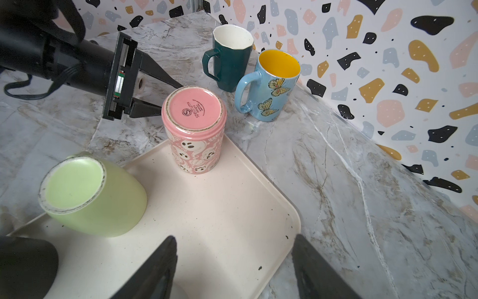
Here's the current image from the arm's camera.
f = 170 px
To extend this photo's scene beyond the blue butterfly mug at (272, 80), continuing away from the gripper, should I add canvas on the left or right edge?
right
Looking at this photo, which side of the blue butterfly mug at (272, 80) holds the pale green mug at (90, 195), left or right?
left
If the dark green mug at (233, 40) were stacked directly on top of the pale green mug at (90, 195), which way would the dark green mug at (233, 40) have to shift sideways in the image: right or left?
left
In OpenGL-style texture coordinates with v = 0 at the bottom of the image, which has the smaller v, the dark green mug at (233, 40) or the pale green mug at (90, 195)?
the pale green mug
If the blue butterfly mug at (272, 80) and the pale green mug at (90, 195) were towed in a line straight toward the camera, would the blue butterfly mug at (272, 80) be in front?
no
